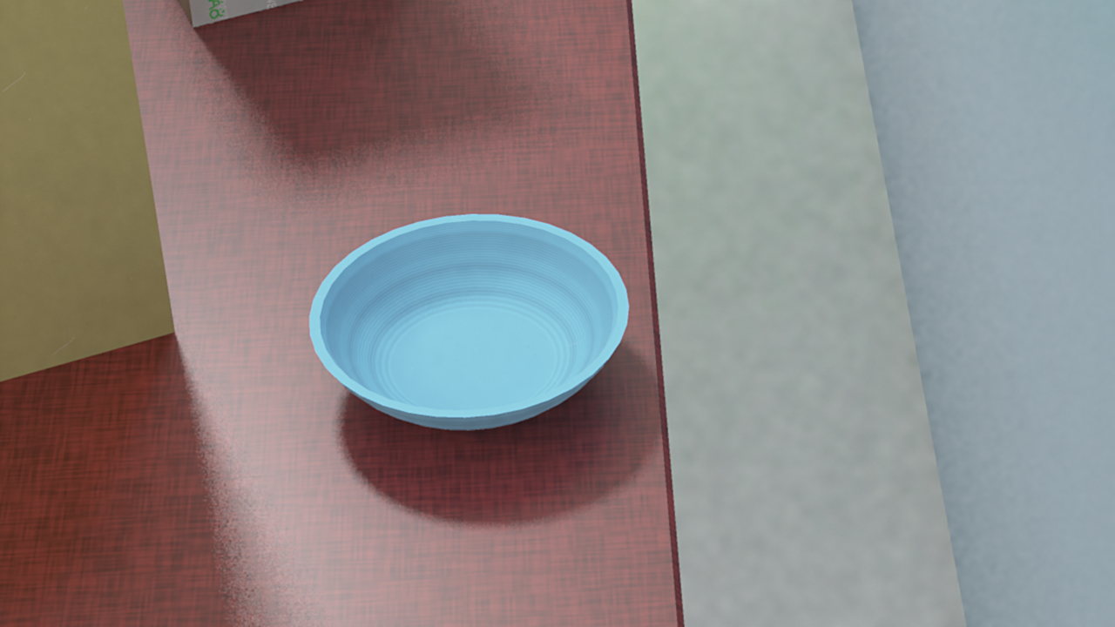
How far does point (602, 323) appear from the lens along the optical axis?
0.897 meters

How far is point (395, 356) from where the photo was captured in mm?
907

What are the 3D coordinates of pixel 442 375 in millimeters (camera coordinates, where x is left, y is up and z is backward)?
(33, -18, -899)

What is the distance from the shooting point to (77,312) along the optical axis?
35.74 inches

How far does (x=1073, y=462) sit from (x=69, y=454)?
0.608 meters

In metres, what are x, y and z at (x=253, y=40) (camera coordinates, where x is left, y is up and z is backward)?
(0.103, 0.092, -1.045)

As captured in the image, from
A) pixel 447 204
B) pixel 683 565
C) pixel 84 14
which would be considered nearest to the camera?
pixel 84 14

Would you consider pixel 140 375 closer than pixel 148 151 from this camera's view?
Yes

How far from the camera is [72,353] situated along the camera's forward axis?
916 mm

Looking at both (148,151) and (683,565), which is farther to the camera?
(683,565)

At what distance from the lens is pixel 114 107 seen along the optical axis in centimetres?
87.1

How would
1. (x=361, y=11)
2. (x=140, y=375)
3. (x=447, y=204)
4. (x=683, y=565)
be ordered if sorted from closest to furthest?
(x=140, y=375) < (x=447, y=204) < (x=361, y=11) < (x=683, y=565)

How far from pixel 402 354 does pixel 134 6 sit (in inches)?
8.68

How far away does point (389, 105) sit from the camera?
3.320ft

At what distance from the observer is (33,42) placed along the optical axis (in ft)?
2.781

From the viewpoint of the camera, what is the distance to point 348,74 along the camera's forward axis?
3.369 ft

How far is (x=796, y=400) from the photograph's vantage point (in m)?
1.947

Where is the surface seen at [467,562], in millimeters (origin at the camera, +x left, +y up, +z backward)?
(25, -68, -844)

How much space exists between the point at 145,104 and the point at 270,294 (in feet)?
0.373

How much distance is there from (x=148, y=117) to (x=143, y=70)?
27mm

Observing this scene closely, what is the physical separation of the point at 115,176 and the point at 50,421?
75 mm

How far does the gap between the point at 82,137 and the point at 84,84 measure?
1.7 cm

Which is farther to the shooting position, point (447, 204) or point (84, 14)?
point (447, 204)
